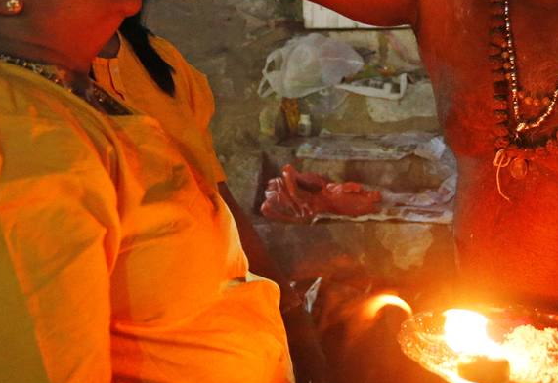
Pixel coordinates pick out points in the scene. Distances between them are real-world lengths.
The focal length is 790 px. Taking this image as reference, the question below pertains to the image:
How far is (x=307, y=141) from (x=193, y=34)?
5.45 ft

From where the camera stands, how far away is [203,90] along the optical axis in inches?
98.9

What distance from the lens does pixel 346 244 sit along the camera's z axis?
17.5 ft

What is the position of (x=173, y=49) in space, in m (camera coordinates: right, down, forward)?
(-0.34, -0.46, 2.55)

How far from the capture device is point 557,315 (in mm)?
1881

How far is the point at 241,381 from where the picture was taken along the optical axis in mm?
1711

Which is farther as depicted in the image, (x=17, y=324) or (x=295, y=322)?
(x=295, y=322)

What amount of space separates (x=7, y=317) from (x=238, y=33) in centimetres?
582

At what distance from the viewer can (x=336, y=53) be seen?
6.39 meters

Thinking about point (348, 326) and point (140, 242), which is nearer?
point (140, 242)

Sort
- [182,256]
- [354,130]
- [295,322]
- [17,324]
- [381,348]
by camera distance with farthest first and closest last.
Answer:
1. [354,130]
2. [295,322]
3. [381,348]
4. [182,256]
5. [17,324]

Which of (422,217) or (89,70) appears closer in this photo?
(89,70)

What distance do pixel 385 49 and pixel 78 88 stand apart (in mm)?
5100

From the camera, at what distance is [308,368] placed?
257cm

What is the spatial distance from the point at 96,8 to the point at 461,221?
1132 millimetres

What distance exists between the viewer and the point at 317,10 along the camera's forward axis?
6695mm

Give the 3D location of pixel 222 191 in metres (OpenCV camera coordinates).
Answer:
(-0.18, -0.01, 2.60)

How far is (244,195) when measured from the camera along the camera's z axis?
19.4ft

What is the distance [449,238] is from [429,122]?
3.96 feet

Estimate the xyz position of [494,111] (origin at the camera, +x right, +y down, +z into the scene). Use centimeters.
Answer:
(55, -20, 198)

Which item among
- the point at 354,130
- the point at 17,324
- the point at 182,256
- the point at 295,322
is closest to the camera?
the point at 17,324

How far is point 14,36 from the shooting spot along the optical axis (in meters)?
1.58

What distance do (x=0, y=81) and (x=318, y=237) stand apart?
13.3 feet
